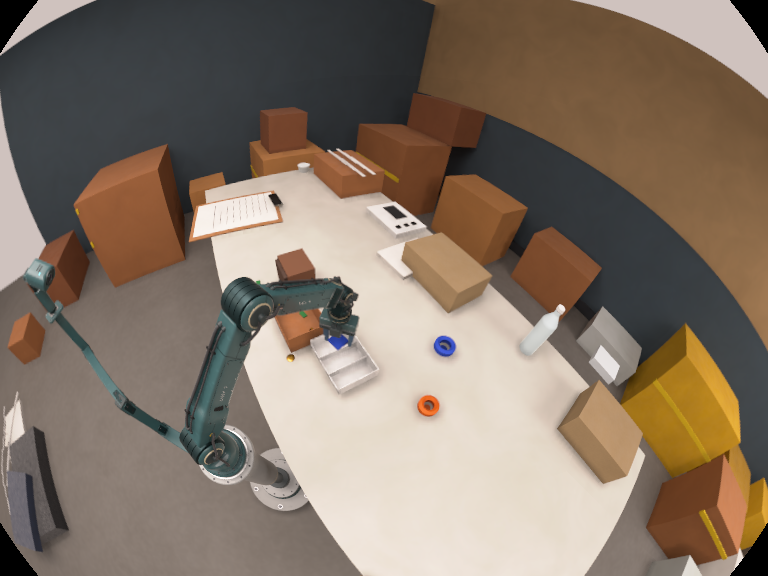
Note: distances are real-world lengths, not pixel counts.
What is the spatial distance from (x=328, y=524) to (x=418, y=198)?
3222 mm

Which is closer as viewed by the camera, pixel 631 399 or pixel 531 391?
pixel 531 391

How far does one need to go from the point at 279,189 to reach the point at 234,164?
1.68m

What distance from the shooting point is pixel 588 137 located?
1.88 metres

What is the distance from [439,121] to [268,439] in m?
3.52

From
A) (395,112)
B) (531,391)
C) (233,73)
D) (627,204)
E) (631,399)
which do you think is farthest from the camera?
(395,112)

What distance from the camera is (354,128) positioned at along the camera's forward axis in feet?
11.23

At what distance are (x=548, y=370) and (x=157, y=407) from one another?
234.4 cm

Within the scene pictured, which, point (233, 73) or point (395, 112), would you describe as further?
point (395, 112)

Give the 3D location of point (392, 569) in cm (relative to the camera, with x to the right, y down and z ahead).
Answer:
(2.4, 81.1, 47.8)

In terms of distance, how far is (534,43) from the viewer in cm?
178.0

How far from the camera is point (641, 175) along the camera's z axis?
156.2cm

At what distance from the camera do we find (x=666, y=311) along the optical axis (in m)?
1.67

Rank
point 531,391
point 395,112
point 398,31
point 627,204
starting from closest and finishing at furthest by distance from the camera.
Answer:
point 531,391 → point 627,204 → point 398,31 → point 395,112

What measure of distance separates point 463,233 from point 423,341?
2.03 m

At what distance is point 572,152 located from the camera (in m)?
2.10

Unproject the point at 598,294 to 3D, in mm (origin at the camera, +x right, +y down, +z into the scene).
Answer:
(2388, 72, 2362)

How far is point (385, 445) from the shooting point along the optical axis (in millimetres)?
773

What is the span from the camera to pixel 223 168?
2742mm

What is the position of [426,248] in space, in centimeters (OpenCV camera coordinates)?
(20.8, -19.3, 130.8)

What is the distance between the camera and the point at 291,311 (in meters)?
0.51

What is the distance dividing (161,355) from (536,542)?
244.3 centimetres

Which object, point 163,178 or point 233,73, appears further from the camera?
point 233,73
